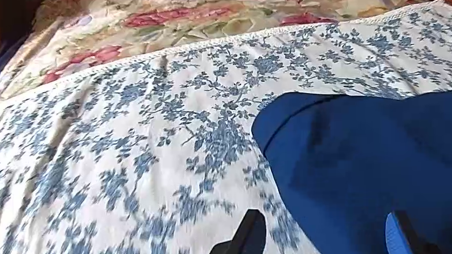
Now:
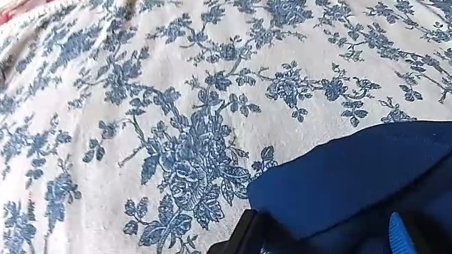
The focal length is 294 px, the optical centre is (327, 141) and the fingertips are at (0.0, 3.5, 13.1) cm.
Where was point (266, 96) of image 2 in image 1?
[258, 110]
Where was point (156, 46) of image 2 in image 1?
[189, 91]
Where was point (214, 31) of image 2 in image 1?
[224, 81]
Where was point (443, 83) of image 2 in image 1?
[365, 91]
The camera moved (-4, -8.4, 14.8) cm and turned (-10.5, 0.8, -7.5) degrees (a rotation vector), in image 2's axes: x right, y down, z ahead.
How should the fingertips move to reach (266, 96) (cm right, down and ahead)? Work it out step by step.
In image 1: (258, 110)
Lens distortion: small
Without the rotation = (258, 110) rotated by (10.5, -0.8, 7.5) degrees = (259, 44)
Disparity in y = 44 - 96 = -52 px
Pixels from centre = 44 - 141 = -97 px
Depth = (focal length · move down - pixels from centre · move ahead) / disparity = (294 · (-8.4) - (-97) · 14.8) / (-52) = (-2469.6 - (-1435.6)) / (-52) = -1034 / (-52) = 19.9 cm
Right of the camera = (x - centre x) · depth / focal length = (266 - 327) · 19.9 / 294 = -4.1 cm
Down from the camera = (y - centre y) · depth / focal length = (96 - 141) · 19.9 / 294 = -3.0 cm
From the fingertips = (right, down, depth) - fingertips = (-4.1, -3.0, 19.9) - (0.0, 3.5, 13.1) = (-4.1, -6.5, 6.8) cm
Would closing now pinch that exact spot? no
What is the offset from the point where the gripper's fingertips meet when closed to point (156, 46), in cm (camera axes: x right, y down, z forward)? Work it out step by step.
In image 1: (189, 91)
Lens distortion: too large to triangulate
Depth ≈ 21.2 cm
Right of the camera ≈ -14.7 cm
Down from the camera ≈ -8.2 cm
From the fingertips = (right, down, depth) - fingertips = (-14.7, -8.2, 21.2) - (0.0, 3.5, 13.1) = (-14.7, -11.7, 8.1) cm
Would closing now pinch that exact spot? no
